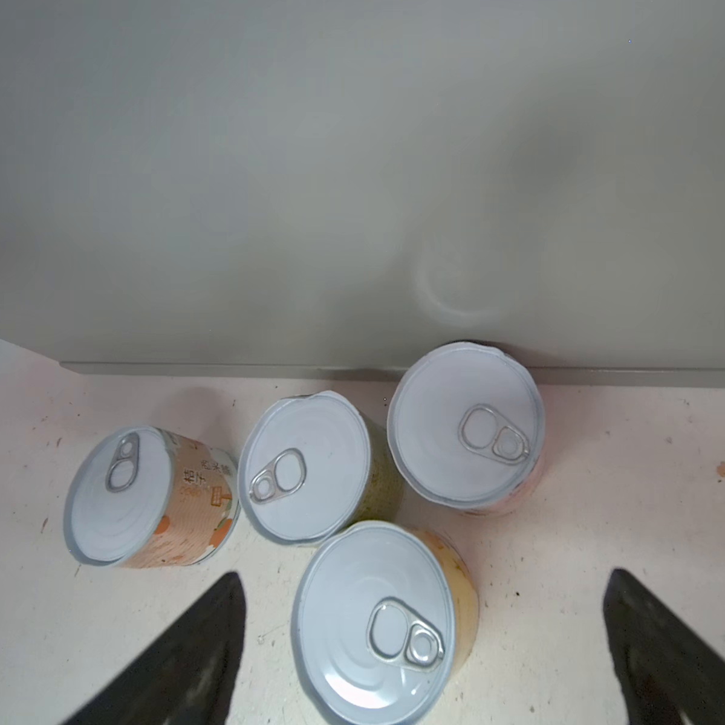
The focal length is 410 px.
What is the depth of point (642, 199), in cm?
11.6
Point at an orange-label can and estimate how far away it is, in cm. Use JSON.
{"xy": [144, 496], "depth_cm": 23.1}
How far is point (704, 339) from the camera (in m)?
0.183
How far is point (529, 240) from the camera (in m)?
0.138
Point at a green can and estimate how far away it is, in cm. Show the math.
Pixel: (310, 467)
Edges: (288, 397), (335, 532)
Size in the image = √((335 - 288)² + (532 - 397)²) = 143 px
Physical size ≈ 7.3 cm
Distance = focal length · physical size / size in the image = 410 · 7.3 / 143 = 20.9 cm
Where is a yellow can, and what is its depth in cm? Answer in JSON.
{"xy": [383, 621], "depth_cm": 17.2}
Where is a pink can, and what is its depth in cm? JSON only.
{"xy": [467, 421], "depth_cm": 19.3}
